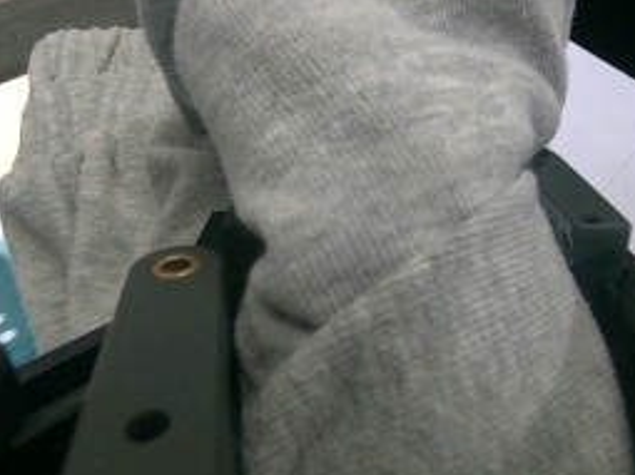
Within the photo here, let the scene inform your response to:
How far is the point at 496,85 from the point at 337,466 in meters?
0.058

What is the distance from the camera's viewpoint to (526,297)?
67 millimetres

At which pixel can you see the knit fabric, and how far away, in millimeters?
(397, 244), 68 millimeters

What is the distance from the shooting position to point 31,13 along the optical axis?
154.4 centimetres

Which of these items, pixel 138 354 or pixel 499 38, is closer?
pixel 138 354

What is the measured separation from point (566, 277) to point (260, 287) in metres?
0.043

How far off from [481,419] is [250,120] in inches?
2.10

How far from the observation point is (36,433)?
2.74 inches

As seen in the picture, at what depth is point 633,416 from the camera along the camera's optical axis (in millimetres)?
65

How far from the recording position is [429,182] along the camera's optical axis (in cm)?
7.0

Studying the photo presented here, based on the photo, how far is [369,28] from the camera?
8.0cm

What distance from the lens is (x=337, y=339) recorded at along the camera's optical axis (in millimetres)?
65

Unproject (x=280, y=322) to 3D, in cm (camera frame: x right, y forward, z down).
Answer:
(-0.5, 7.3, 1.1)

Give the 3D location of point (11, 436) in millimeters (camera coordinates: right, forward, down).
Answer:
(-37, 68, 24)

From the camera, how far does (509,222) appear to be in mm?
70
